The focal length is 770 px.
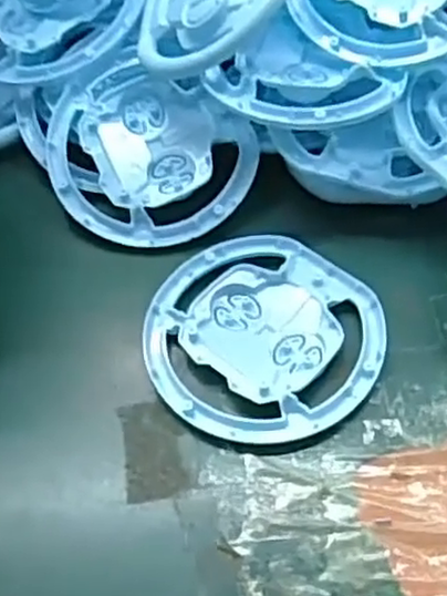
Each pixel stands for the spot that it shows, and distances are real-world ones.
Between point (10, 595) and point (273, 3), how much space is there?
0.269m

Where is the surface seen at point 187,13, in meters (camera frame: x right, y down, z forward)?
(-0.017, -0.134, 0.373)

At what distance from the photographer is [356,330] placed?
342 mm

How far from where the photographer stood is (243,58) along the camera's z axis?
361mm

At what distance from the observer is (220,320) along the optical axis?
35.0 centimetres

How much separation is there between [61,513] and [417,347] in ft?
0.549

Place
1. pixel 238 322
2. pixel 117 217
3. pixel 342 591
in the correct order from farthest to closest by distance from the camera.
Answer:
pixel 117 217 > pixel 238 322 > pixel 342 591

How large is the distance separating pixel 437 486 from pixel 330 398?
2.22 inches

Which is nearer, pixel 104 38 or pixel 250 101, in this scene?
pixel 250 101

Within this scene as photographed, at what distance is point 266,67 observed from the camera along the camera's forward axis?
0.361m

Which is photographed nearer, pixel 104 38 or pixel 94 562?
pixel 94 562

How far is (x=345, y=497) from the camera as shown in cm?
30.1

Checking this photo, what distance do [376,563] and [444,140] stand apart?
0.190 meters

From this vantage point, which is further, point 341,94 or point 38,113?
point 38,113

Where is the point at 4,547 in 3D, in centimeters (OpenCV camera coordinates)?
(-8.5, 9.7, 30.0)

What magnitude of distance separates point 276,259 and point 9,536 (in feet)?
0.551

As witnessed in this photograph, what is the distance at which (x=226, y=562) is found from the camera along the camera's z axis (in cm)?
29.0

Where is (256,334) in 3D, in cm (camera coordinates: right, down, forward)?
(1.5, 1.6, 34.6)

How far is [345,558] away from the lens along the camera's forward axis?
286mm

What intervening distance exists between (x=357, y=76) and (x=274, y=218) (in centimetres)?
7.8

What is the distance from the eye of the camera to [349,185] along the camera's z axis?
0.369 metres

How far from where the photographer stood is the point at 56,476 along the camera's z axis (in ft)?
1.045

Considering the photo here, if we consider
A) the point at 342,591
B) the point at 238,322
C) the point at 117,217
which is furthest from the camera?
the point at 117,217
